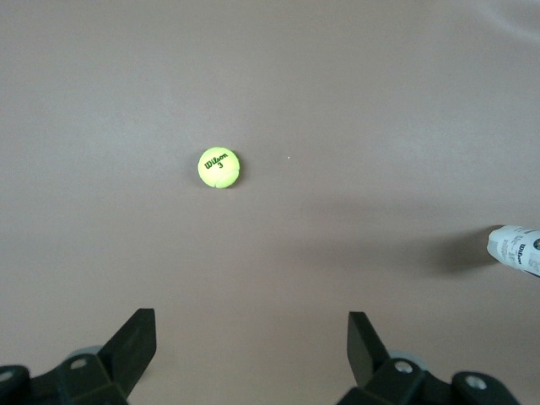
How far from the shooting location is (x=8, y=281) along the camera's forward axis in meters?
0.597

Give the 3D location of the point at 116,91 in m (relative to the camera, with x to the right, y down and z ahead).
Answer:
(-0.271, -0.200, 0.566)

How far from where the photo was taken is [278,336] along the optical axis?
62.7 cm

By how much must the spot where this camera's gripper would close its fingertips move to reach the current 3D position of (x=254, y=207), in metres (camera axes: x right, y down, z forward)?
(-0.023, -0.060, 0.433)

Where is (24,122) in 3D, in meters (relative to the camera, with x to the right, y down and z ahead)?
(-0.435, -0.146, 0.566)

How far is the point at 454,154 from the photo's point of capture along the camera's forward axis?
1.964 feet

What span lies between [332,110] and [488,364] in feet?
1.941

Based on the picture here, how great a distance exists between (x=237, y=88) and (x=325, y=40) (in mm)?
174

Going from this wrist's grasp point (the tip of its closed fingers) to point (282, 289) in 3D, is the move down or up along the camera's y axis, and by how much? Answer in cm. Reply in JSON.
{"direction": "down", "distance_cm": 9.6}

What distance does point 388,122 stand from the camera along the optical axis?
0.588 metres

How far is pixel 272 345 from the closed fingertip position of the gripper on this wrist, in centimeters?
50.8

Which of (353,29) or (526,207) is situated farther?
(526,207)

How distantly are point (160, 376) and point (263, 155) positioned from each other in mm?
468

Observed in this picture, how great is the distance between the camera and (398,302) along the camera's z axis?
2.059ft

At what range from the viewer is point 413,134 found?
0.591 metres

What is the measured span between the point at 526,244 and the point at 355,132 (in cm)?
33.7

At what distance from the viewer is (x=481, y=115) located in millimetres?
592

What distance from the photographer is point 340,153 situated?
591 millimetres

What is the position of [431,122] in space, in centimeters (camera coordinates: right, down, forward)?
(28.9, -15.1, 59.0)

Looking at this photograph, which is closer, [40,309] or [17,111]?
[17,111]

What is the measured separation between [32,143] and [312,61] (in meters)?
0.514

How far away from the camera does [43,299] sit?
23.76 inches

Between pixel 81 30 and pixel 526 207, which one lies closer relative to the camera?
pixel 81 30

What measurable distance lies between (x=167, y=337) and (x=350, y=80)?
0.584 metres

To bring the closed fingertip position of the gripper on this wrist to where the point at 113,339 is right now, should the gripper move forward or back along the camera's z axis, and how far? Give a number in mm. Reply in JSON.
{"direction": "back", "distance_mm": 42}
